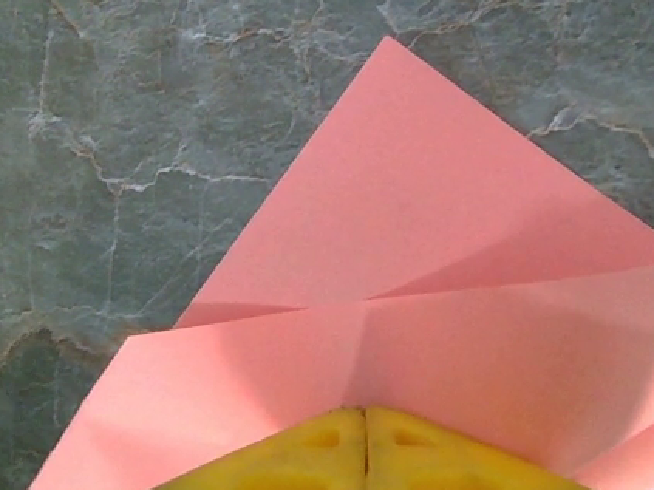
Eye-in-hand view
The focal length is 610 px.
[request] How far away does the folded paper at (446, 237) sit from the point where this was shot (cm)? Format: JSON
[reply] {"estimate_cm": 9.0}
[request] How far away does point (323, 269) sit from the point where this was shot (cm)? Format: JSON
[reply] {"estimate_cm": 9.8}
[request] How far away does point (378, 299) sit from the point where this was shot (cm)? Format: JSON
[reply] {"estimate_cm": 9.3}
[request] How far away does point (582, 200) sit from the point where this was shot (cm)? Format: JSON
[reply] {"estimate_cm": 8.4}
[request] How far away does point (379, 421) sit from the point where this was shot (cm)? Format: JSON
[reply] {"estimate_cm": 8.5}
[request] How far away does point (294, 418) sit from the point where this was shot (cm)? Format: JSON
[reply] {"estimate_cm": 9.6}
